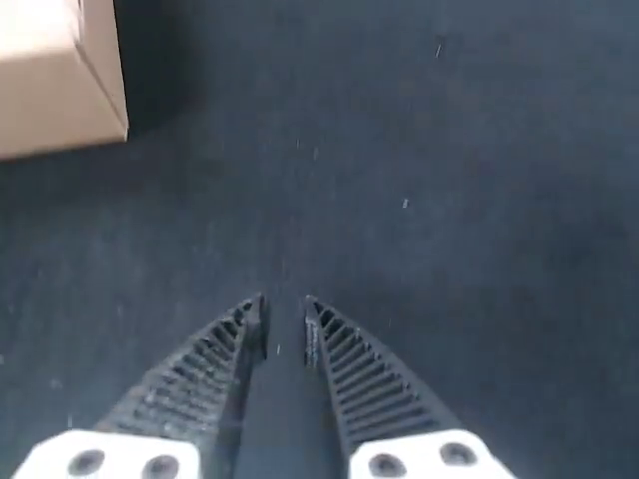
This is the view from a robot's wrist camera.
How do the point at (66, 90) and the point at (381, 151) compare, which is closer to the camera?
Answer:
the point at (66, 90)
How do the point at (611, 183) and the point at (30, 108) compare, which is closer to the camera?
Answer:
the point at (30, 108)
How far is the point at (235, 267) from where the picture was taken? No need to be exact. Don't use digits.
Answer:
seventeen centimetres
Report the depth value at the point at (49, 232). No need to be exact. Don't use digits.
Answer:
seventeen centimetres
